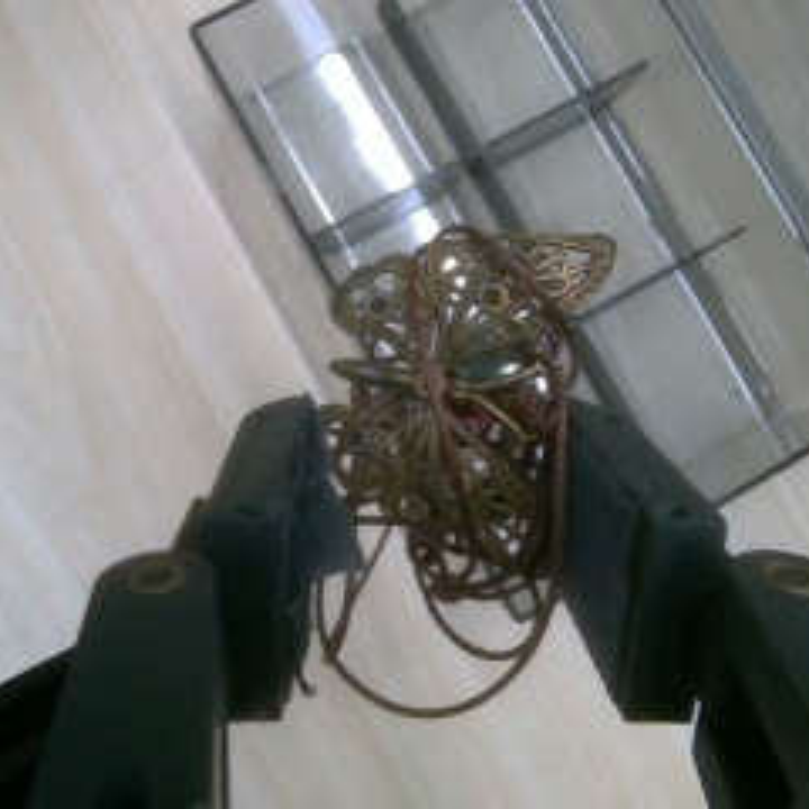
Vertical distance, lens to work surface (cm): 23.7
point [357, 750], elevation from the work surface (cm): 0.0
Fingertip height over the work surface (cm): 12.5
